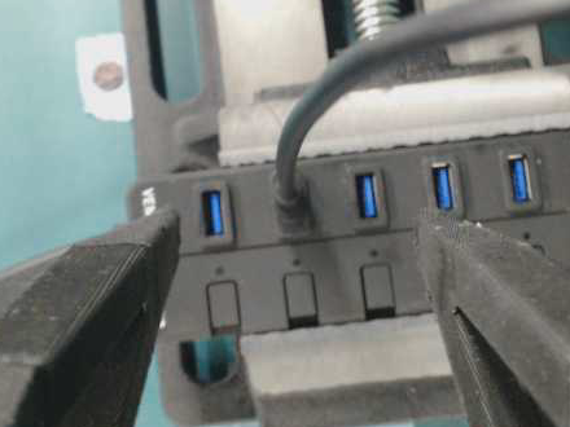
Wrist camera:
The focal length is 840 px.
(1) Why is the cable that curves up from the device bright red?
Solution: It isn't red; it's dark grey.
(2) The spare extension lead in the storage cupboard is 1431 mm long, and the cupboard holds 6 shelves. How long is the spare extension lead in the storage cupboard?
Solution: The spare extension lead is 1431 mm long.
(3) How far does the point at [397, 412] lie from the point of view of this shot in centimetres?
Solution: about 22.7 centimeters
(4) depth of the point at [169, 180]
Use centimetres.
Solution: about 22.7 centimeters
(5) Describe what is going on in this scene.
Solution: A dark grey USB hub is held in a metal and plastic fixture, with one cable plugged into it and other ports left open. Two ridged gripper fingers reach in from the lower left and lower right. A greenish-blue surface lies underneath.
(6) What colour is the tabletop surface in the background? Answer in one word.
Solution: Teal
